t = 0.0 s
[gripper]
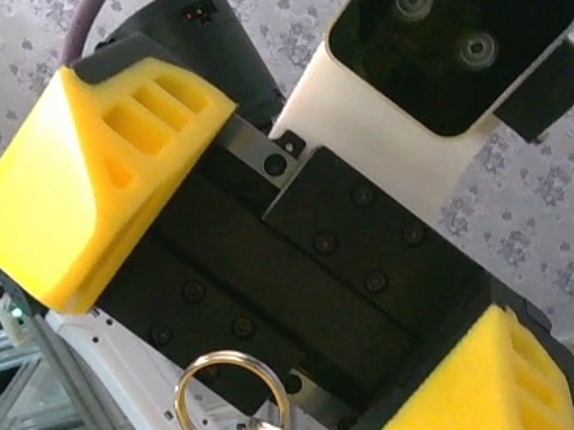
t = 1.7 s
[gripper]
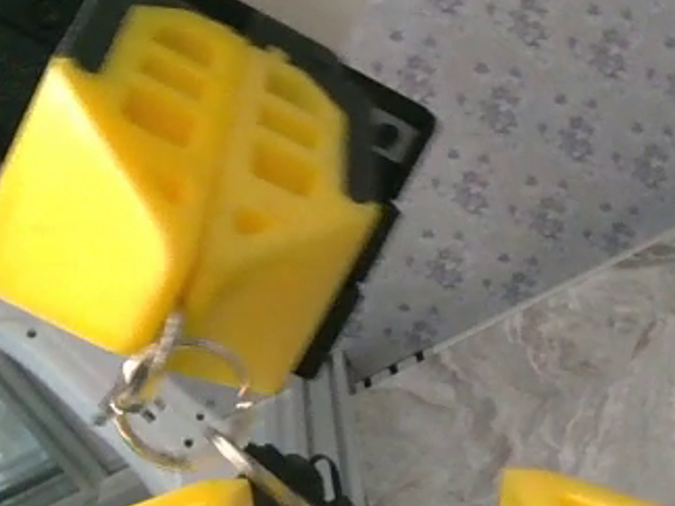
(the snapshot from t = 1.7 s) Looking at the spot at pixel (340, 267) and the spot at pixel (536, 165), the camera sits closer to the spot at pixel (340, 267).
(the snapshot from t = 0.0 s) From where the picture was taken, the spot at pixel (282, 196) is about 4.9 in away.
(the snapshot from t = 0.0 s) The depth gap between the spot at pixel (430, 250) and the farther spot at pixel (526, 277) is 25.7 in.
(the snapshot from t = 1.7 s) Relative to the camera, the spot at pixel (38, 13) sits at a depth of 5.4 in.
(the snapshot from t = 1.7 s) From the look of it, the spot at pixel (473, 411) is 27.3 in from the camera.
